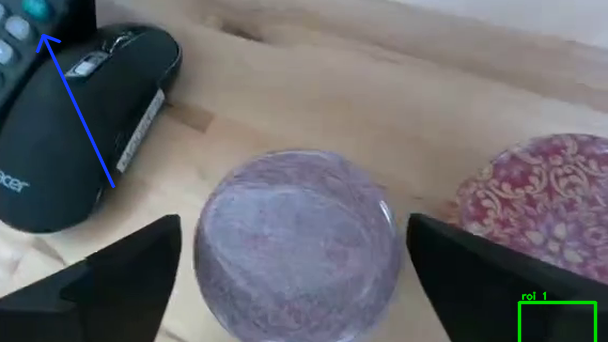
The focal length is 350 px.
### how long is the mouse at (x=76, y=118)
11.2 centimetres.

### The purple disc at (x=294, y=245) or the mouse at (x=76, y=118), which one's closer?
The purple disc.

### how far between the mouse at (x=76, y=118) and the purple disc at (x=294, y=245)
11.5 centimetres.

